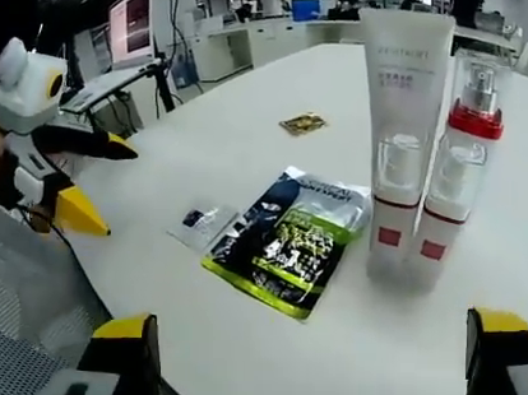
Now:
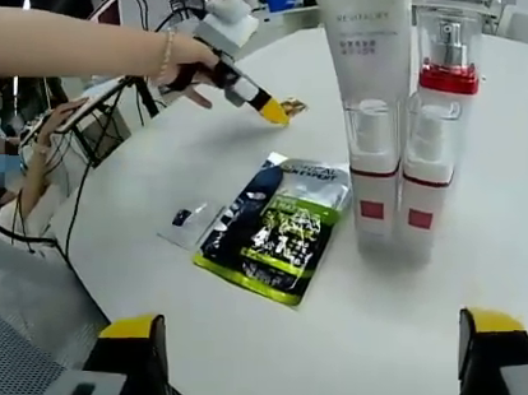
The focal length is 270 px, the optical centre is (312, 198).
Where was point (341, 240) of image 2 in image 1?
[352, 260]
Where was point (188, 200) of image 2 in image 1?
[200, 201]
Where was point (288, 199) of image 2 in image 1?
[303, 214]
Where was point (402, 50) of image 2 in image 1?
[436, 89]
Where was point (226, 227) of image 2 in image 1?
[238, 234]
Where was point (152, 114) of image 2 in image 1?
[168, 108]
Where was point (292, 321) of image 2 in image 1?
[298, 334]
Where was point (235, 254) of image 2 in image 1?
[246, 262]
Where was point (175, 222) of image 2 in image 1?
[185, 222]
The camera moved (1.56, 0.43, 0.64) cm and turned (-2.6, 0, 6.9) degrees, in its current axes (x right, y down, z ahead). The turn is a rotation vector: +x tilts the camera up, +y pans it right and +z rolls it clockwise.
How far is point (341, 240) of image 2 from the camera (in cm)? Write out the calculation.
Match in image 1: (352, 260)
Lens distortion: small
Without the rotation = (352, 260) rotated by (2.6, 0, -6.9) degrees = (358, 242)
Parallax in x = 358 − 341 = 17 px
Pixels from centre = 358 − 312 = 46 px
Depth = (focal length × move right − pixels from centre × move ahead) / parallax = (270 × 1.56 − 46 × 0.64) / 17 = (421.2 − 29.44) / 17 = 391.76 / 17 = 23.0 cm
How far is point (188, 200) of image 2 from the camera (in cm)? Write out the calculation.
Match in image 1: (200, 201)
Lens distortion: too large to triangulate
Estimated depth ≈ 30.0 cm
